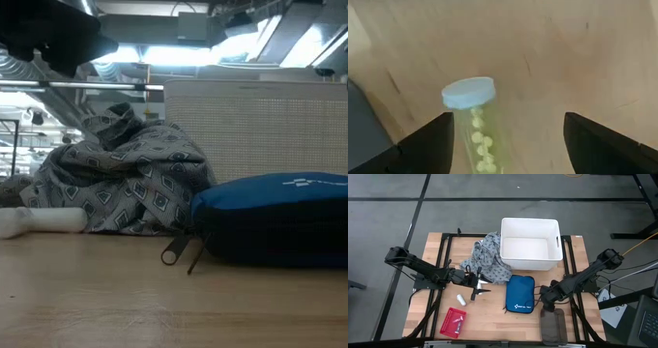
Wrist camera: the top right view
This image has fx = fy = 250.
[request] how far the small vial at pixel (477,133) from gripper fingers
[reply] 4.5cm
